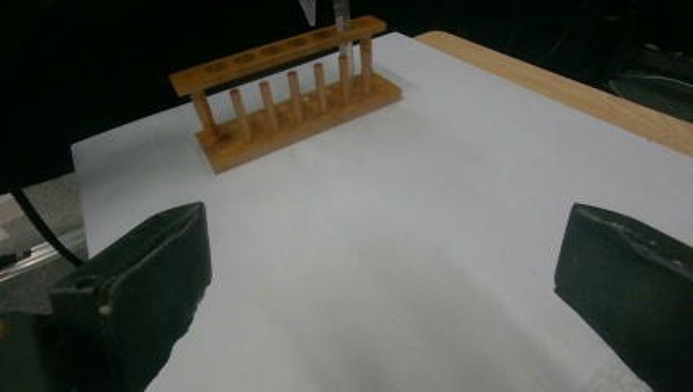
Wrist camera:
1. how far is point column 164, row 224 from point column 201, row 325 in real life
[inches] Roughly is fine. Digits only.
8
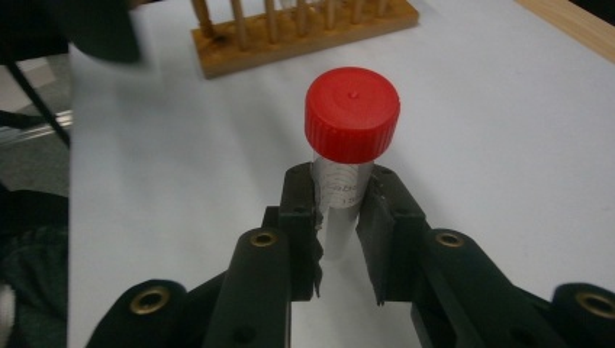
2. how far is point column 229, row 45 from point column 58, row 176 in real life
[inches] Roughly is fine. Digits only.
41
